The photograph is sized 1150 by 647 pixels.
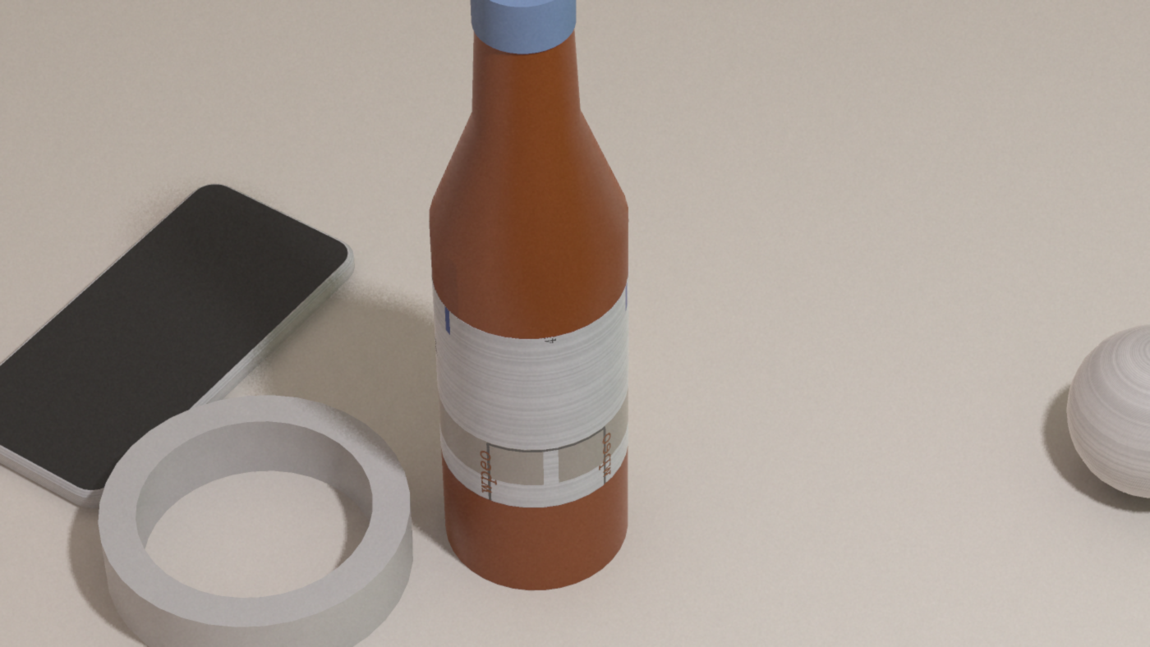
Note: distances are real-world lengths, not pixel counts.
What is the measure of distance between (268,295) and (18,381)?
9.2cm

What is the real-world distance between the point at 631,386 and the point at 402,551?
0.386 ft

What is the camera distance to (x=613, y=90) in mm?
1286

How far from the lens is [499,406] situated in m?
1.05

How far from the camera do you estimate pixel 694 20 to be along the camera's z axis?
1.31 meters

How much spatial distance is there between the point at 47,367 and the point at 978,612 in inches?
12.82

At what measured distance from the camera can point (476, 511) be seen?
3.596 feet

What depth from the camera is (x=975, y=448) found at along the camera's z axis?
1.16 metres

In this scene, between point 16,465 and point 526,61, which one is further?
point 16,465

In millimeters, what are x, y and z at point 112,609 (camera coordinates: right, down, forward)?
(-148, 92, 1110)

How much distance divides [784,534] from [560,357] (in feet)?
0.42

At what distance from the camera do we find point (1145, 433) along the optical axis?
1.10 metres

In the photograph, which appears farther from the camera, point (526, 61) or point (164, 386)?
point (164, 386)

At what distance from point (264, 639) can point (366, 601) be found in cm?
3.5

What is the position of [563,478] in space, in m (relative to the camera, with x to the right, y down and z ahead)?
(-0.003, 0.048, 1.078)

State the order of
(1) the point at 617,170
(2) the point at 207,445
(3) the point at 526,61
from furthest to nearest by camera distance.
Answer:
(1) the point at 617,170, (2) the point at 207,445, (3) the point at 526,61

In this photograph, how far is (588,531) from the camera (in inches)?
43.36

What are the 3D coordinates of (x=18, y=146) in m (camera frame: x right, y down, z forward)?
(-0.204, -0.065, 1.267)

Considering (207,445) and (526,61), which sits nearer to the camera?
(526,61)

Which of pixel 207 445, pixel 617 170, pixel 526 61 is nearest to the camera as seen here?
pixel 526 61

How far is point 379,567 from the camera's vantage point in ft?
3.57

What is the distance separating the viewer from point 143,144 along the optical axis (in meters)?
1.27

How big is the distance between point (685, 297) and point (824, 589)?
0.14 meters
